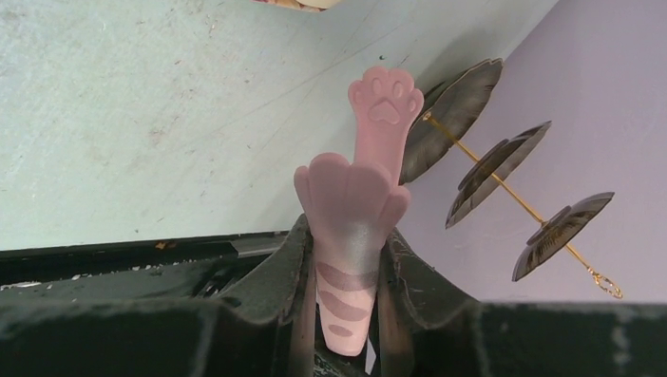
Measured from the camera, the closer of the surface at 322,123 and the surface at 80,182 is the surface at 80,182.
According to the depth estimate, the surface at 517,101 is 28.7 inches from the camera.
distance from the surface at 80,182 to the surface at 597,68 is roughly 30.3 inches
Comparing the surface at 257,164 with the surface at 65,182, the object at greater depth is the surface at 257,164.
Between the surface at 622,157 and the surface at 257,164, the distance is 24.2 inches.
